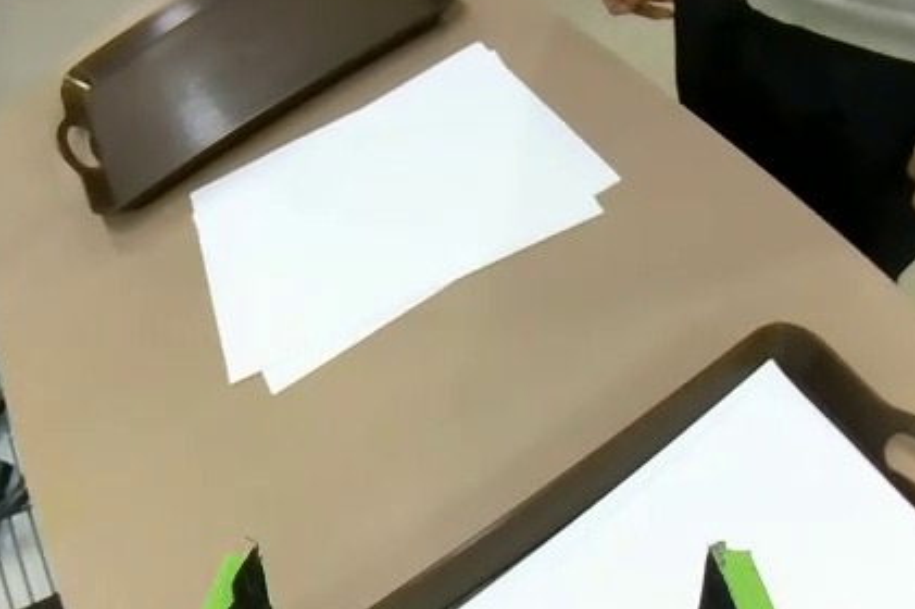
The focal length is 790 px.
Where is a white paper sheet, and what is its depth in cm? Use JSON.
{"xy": [327, 238], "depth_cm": 59.9}
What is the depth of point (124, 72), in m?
0.786
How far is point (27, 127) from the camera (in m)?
0.796
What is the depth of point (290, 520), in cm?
49.1
